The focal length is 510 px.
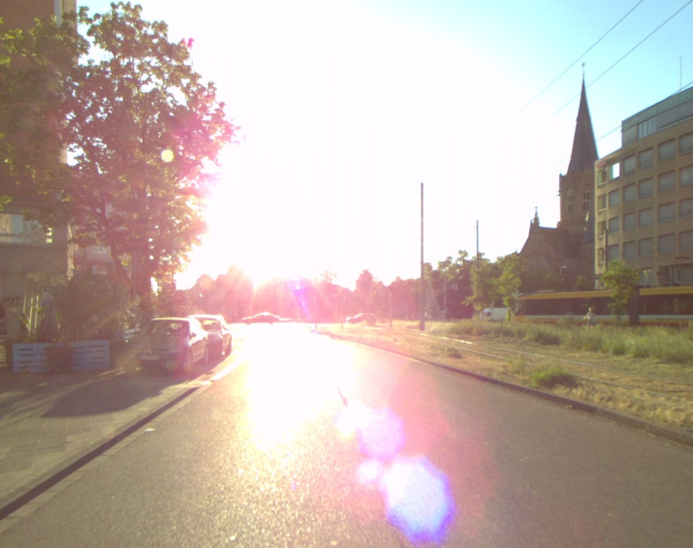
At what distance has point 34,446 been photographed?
6188mm

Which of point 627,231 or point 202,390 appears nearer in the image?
point 202,390

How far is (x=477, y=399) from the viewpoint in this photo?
9321mm

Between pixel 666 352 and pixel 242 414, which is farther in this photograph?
pixel 666 352

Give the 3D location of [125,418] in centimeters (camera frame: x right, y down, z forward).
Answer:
(-353, 230, 772)

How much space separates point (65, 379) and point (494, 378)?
34.1 ft

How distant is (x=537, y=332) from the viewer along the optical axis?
22.8m

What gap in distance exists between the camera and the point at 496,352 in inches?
733

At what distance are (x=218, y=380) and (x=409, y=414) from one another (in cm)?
638

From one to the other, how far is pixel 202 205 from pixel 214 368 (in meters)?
7.60

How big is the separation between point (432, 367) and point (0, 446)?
10.3 m

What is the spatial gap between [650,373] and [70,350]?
48.0 feet

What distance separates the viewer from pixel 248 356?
20506 mm

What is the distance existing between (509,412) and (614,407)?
5.18 ft

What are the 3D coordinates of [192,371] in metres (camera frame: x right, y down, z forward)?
(-4.57, 2.87, 14.56)

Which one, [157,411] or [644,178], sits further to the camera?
[644,178]

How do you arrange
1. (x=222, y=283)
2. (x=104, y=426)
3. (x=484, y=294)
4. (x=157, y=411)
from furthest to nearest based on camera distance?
(x=222, y=283)
(x=484, y=294)
(x=157, y=411)
(x=104, y=426)

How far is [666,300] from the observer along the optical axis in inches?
1577

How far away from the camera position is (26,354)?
13.2 m

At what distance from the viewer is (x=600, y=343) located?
18.8 meters

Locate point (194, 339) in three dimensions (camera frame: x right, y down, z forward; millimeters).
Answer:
(-4312, 1847, 13976)

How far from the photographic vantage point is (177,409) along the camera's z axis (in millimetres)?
8873

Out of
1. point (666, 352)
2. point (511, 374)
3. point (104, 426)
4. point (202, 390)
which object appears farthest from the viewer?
point (666, 352)
